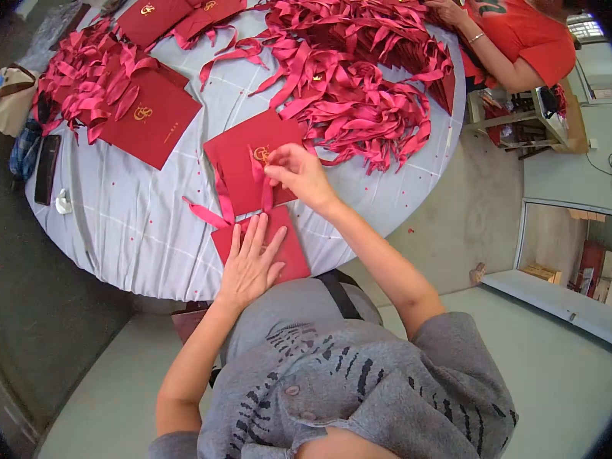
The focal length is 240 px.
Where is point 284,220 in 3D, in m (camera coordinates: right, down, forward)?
(-0.037, -0.016, 0.407)

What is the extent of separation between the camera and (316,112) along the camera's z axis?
1.233 ft

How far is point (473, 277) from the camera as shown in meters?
1.67

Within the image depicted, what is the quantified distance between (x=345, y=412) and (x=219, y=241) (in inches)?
12.90

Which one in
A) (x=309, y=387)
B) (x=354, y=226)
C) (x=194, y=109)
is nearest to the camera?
(x=309, y=387)

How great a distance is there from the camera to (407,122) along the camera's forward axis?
437mm

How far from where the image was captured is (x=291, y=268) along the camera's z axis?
427mm

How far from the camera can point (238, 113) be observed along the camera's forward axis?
0.37m

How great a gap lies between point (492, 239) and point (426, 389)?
209.0 cm

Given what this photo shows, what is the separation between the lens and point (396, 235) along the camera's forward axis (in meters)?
1.38

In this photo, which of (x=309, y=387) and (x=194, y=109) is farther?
(x=194, y=109)

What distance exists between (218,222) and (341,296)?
0.24 metres

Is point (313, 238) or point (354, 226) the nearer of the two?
point (354, 226)

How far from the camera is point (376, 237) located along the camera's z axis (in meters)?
0.33

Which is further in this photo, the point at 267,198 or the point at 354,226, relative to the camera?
the point at 267,198

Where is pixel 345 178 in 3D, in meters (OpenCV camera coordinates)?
(0.074, -0.095, 0.429)

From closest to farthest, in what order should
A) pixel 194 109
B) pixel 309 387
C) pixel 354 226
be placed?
pixel 309 387 < pixel 354 226 < pixel 194 109

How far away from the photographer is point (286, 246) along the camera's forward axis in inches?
16.49

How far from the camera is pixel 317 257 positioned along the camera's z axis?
0.44 m

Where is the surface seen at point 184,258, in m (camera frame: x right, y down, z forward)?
(-0.221, 0.052, 0.385)

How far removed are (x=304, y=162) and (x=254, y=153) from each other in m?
0.10

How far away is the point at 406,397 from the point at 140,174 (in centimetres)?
49.4

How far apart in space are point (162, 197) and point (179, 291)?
6.97 inches
